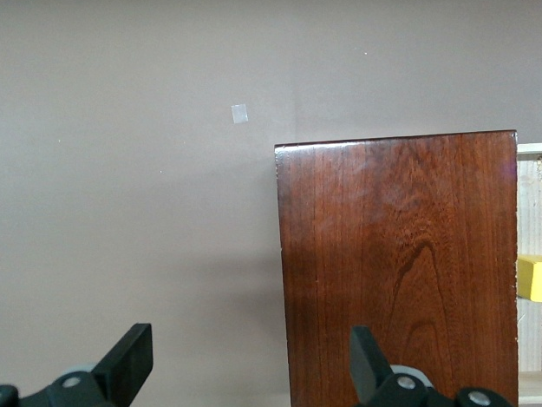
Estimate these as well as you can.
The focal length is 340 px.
Does the camera see pixel column 388, row 346 at a greater distance than pixel column 23, row 95? Return JSON.
Answer:
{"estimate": false}
distance camera pixel column 184, row 141
Use centimeters. Return JSON.
Answer:
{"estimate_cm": 56.6}
Please report the distance between the lens and pixel column 333, row 187. Use centimeters. Return JSON.
Answer:
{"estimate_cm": 35.5}
Taking depth into account, what's the distance between pixel column 483, row 310 and pixel column 388, row 346? Use centimeters. Return JSON.
Answer:
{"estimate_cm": 11.0}
Is pixel column 251, row 36 more remote from the camera than pixel column 312, row 374? Return JSON.
Answer:
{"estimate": true}
Estimate how far from the lens pixel column 483, row 310 is. Use centimeters. Return JSON.
Answer:
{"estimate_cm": 36.0}
